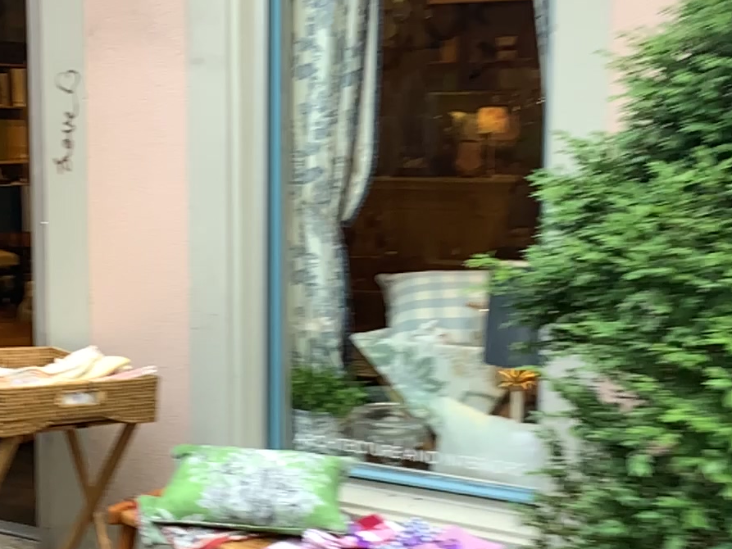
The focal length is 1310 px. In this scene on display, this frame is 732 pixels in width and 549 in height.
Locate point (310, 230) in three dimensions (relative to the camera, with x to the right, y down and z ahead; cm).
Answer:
(-16, -13, 383)

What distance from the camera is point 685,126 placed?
2.20m

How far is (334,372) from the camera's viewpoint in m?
3.90

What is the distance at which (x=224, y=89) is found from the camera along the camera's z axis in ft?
11.8

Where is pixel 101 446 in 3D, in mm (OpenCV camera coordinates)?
(-800, 519, 3917)

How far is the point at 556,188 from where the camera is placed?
244 cm

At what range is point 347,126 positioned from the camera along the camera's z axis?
384 centimetres

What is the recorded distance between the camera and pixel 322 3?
3.78 metres

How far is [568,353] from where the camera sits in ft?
7.91

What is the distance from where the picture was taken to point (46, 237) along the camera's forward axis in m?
4.00

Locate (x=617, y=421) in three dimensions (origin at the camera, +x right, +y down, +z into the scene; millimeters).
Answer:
(399, 234, 2122)

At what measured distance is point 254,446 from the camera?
3.70m
